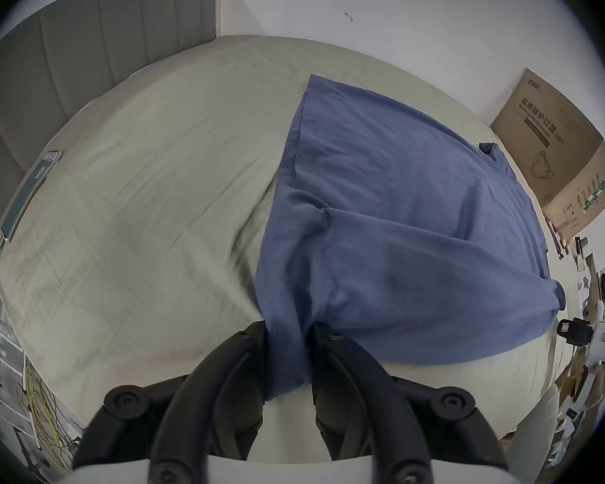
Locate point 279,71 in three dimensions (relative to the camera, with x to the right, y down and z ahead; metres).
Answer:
(-0.039, -0.319, 0.286)

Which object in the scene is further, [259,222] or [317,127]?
[317,127]

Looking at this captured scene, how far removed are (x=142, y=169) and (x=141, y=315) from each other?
13.4 centimetres

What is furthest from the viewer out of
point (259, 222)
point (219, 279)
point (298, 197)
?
point (298, 197)

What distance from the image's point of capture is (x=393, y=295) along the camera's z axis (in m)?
0.15

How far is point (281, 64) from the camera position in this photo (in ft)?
1.03

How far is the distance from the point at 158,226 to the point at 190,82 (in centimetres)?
30.1

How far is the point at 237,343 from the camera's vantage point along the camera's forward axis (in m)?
0.09

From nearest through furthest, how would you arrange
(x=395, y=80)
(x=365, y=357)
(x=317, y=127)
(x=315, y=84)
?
(x=365, y=357), (x=317, y=127), (x=315, y=84), (x=395, y=80)

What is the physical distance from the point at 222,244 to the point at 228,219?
0.02 m

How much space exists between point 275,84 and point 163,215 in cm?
26.9

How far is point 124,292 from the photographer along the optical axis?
0.09 m

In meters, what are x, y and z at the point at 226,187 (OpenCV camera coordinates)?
(-0.059, -0.043, 0.147)

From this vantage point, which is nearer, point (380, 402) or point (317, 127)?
point (380, 402)

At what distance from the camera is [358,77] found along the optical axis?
0.35 m

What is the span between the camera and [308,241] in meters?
0.16

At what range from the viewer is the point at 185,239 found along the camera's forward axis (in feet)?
0.40

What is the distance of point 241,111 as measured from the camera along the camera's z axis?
0.656ft

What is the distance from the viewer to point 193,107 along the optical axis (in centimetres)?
19.6

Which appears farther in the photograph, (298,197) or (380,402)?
(298,197)

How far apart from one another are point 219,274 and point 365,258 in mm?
112

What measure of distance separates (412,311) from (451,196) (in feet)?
0.58

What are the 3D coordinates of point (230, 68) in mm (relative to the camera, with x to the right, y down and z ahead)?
(-135, -340, 277)
